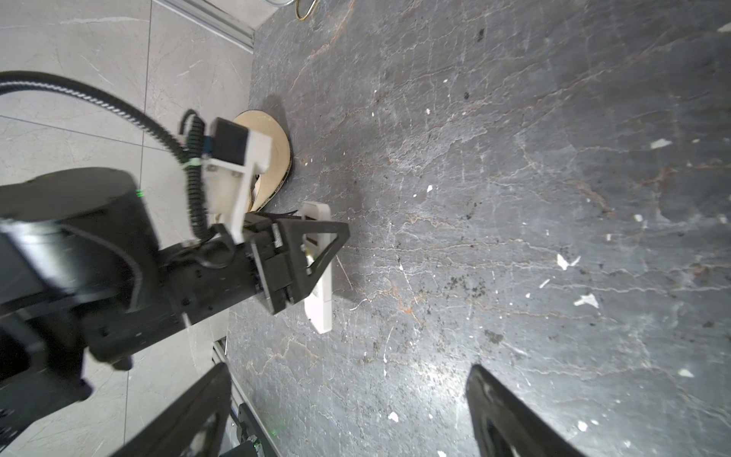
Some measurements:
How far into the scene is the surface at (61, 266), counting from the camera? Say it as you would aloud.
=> Thirteen centimetres
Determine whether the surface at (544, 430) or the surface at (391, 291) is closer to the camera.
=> The surface at (544, 430)
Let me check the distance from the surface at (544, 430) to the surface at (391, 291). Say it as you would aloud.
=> Twenty-one centimetres
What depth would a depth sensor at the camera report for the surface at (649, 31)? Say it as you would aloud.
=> Fifteen centimetres
